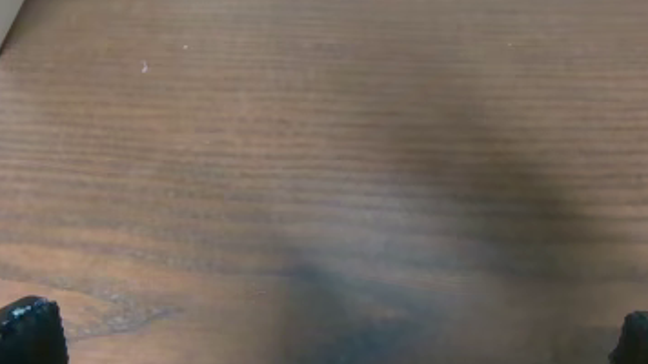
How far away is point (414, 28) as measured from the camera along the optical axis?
0.263 meters

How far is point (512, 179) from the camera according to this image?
226 mm

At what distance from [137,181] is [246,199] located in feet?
0.140

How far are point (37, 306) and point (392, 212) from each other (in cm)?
14.5

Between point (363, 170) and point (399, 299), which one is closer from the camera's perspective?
point (399, 299)

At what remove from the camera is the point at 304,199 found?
22.2 centimetres

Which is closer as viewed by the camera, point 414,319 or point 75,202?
point 414,319

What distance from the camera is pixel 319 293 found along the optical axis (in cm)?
20.6

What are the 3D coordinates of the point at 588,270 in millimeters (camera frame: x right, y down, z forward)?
(94, 31, 209)

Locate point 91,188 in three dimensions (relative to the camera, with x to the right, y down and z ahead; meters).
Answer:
(-0.087, 0.002, 0.224)

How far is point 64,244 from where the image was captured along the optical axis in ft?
0.702

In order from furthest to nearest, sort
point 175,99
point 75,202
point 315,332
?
1. point 175,99
2. point 75,202
3. point 315,332

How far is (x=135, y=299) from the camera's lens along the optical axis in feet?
0.672

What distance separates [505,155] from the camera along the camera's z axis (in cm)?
23.1

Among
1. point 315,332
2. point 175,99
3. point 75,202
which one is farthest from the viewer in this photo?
point 175,99

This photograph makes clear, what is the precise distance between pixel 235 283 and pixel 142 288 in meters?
0.032

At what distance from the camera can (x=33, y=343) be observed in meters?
0.090

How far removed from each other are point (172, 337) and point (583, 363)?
134 mm

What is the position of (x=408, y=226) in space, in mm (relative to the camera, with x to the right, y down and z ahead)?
(31, 16, 217)

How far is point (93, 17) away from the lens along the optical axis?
266 millimetres

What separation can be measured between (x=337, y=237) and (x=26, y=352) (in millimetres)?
136

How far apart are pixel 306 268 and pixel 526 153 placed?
98 mm
